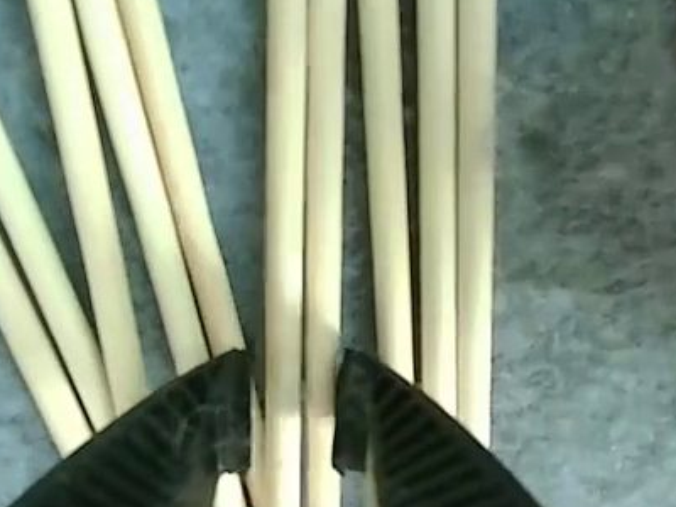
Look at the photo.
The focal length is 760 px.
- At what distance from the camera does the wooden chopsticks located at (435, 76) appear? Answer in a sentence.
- The distance between the lens and the wooden chopsticks located at (435, 76) is 4.5 in.
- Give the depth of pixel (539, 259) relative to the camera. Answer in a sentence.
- The distance between the lens and pixel (539, 259) is 5.1 in.
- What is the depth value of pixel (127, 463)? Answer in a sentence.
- The estimated depth of pixel (127, 463) from the camera is 3.8 in.
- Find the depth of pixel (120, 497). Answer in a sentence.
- From the lens, pixel (120, 497) is about 3.6 in away.
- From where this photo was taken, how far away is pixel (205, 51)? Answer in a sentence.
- Measured from the camera, pixel (205, 51) is 4.5 in away.
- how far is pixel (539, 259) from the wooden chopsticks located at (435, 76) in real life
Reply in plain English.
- Straight-line distance, the wooden chopsticks located at (435, 76) to pixel (539, 259): 1.5 in.
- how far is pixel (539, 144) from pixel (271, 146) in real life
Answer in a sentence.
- Between pixel (271, 146) and pixel (539, 144), the distance is 1.7 in.
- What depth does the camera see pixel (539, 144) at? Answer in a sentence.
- Pixel (539, 144) appears at a camera distance of 4.9 in.
